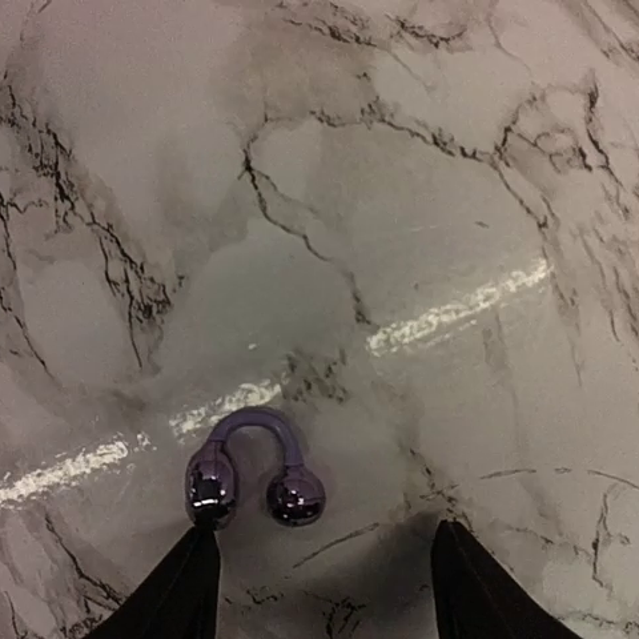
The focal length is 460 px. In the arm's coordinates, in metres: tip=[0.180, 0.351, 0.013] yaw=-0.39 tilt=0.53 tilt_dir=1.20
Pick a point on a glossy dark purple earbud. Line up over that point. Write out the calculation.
Glossy dark purple earbud: pixel (297, 491)
Going straight down, the gripper lands at: (328, 542)
Offset right in the picture ~ -0.007 m
Offset up in the picture ~ 0.014 m
Picture right, in the arm's axes = (cos(yaw), sin(yaw)) = (cos(-0.39), sin(-0.39)) = (0.925, -0.380)
Picture up, in the arm's axes = (-sin(yaw), cos(yaw)) = (0.380, 0.925)
Move = offset right * picture right + offset up * picture up = -0.007 * (0.925, -0.380) + 0.014 * (0.380, 0.925) = (-0.001, 0.016) m
New position = tip + move = (0.180, 0.351) + (-0.001, 0.016) = (0.179, 0.367) m
Length of the move = sqrt((-0.001)**2 + 0.016**2) = 0.016 m
Lined up before moving (within 0.02 m)? 0.016 < 0.02, so yes
